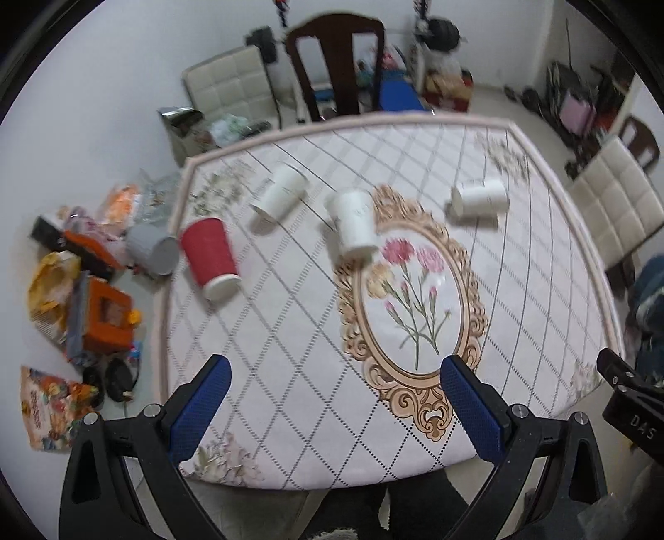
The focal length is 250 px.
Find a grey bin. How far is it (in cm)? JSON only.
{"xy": [154, 249], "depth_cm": 34.8}
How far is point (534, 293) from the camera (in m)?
0.321
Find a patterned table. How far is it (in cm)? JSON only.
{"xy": [291, 332], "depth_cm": 34.6}
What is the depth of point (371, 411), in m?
0.295
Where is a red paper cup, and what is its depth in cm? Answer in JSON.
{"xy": [210, 256], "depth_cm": 33.4}
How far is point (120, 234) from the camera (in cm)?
43.8
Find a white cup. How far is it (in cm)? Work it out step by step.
Pixel: (354, 227)
Endpoints: (345, 189), (366, 260)
Apparent size = sqrt((366 - 345)^2 + (260 - 189)^2) = 74 px
True size: about 10.4 cm
Depth = focal length * true size / apparent size = 250 * 10.4 / 74 = 35.1 cm
